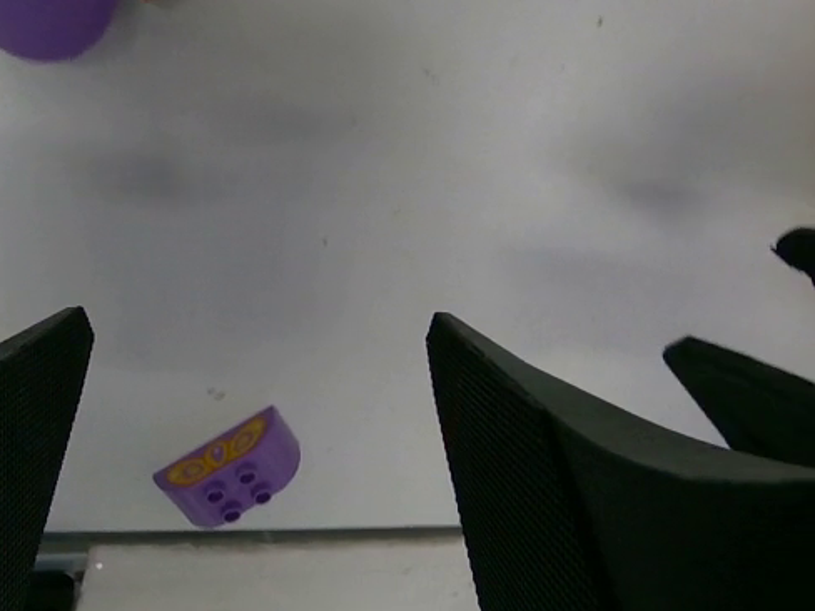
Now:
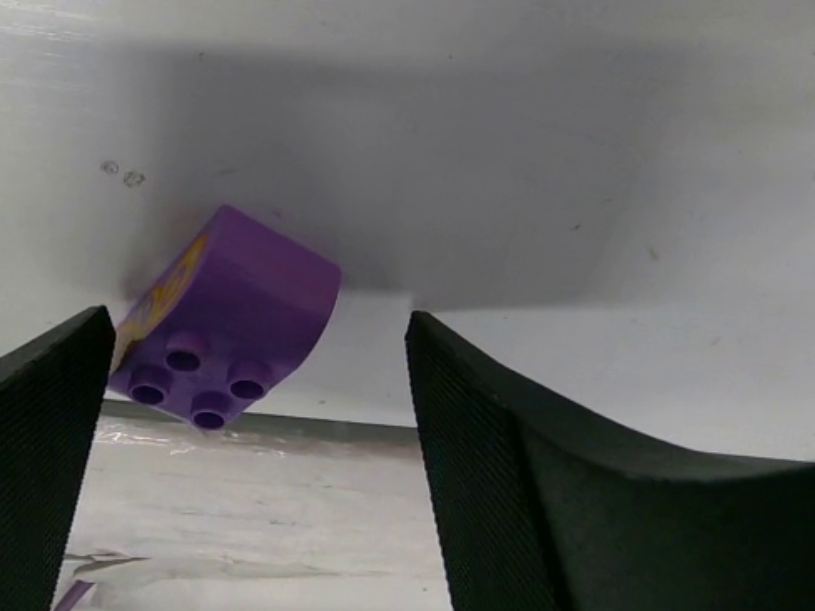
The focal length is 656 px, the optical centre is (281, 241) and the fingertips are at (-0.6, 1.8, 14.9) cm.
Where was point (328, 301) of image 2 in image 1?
[301, 448]
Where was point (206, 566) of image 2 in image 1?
out of view
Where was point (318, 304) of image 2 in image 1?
[297, 451]
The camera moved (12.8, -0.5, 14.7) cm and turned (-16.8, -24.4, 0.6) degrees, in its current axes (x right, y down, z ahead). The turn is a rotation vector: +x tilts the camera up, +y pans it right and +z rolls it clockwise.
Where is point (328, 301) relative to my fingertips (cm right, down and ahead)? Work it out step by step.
Match in image 1: (301, 448)
Lens distortion: small
With the camera's turn undone = (301, 448) rotated by (16.8, 24.4, -0.6) degrees = (598, 256)
Disparity in x = 598 − 328 = 270 px
Pixels from centre = 598 − 281 = 317 px
Depth = (focal length × move right − pixels from centre × move ahead) ÷ disparity = (656 × 12.8 − 317 × 14.7) ÷ 270 = (8396.8 − 4659.9) ÷ 270 = 3736.9 ÷ 270 = 13.8 cm
Right of the camera = (x − centre x) × depth ÷ focal length = (328 − 281) × 13.8 ÷ 656 = 1.0 cm
Down from the camera = (y − centre y) × depth ÷ focal length = (301 − 241) × 13.8 ÷ 656 = 1.3 cm
From the fingertips = (right, down, depth) − fingertips = (1.0, 1.3, 13.8) − (-0.6, 1.8, 14.9) = (1.6, -0.5, -1.1) cm
Would the fingertips close on that exact spot? maybe
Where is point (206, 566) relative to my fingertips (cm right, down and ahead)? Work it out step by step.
Match in image 1: out of view, so can't triangulate
Depth ≈ 27.0 cm
Right of the camera = (x − centre x) × depth ÷ focal length = (206 − 281) × 27.0 ÷ 656 = -3.1 cm
Down from the camera = (y − centre y) × depth ÷ focal length = (566 − 241) × 27.0 ÷ 656 = 13.4 cm
From the fingertips = (right, down, depth) − fingertips = (-3.1, 13.4, 27.0) − (-0.6, 1.8, 14.9) = (-2.5, 11.6, 12.1) cm
Would the fingertips close on that exact spot? no
